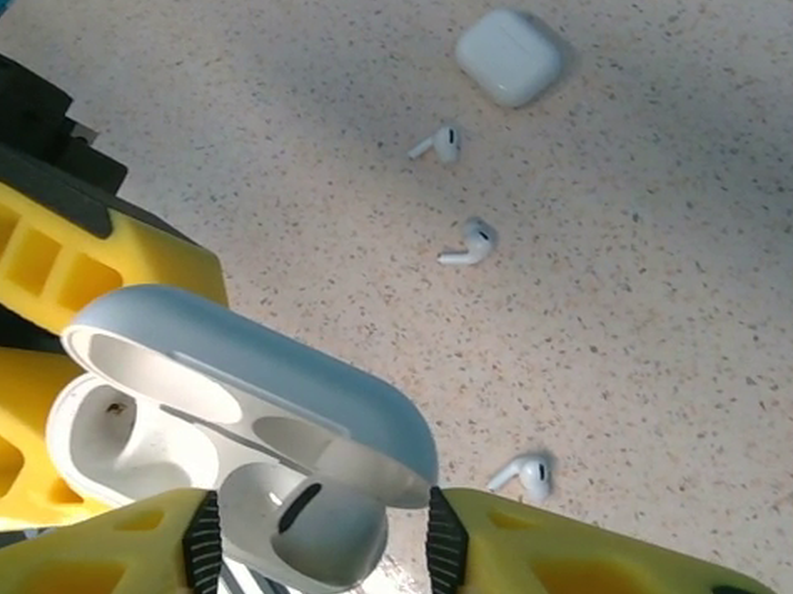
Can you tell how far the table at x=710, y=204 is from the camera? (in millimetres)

335

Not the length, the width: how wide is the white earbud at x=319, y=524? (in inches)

0.7

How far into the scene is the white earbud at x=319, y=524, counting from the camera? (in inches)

4.1

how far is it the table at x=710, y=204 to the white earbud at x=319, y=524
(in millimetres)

317

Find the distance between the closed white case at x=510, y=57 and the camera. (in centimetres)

37.6

